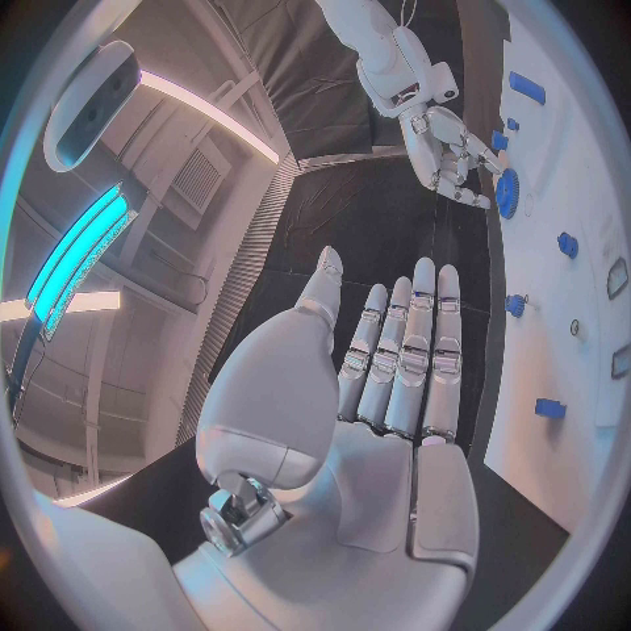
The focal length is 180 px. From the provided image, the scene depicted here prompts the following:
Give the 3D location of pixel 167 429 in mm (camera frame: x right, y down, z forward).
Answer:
(-1500, 892, 1262)

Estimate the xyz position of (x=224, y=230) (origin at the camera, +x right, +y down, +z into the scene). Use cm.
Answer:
(-110.6, -82.1, 183.3)

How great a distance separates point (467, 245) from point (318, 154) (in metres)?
1.156

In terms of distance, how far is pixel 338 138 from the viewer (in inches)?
40.44

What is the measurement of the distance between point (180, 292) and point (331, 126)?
6.845 ft

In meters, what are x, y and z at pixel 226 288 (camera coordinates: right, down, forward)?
(-0.833, -0.213, 1.492)

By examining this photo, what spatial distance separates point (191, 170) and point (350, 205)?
2018 mm

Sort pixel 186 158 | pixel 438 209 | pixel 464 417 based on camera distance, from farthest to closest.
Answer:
pixel 186 158
pixel 438 209
pixel 464 417

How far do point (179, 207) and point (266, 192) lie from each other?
1.130 metres

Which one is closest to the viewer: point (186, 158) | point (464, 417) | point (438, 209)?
point (464, 417)

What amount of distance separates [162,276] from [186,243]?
43.5 cm

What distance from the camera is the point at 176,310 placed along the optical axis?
5.133 feet

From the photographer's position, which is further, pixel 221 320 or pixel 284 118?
pixel 221 320

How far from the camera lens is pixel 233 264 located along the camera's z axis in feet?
5.030

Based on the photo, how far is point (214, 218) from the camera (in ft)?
6.243

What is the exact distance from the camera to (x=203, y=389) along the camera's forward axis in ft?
4.060

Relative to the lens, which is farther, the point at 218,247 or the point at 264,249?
the point at 218,247

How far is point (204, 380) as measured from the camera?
1.270 meters

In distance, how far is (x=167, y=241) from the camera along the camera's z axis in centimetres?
157.4

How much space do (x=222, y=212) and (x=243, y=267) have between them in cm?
104.6

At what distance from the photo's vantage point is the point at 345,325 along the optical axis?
2.602 feet

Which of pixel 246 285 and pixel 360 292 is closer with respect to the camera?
pixel 360 292

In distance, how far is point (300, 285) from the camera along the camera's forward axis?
39.00 inches
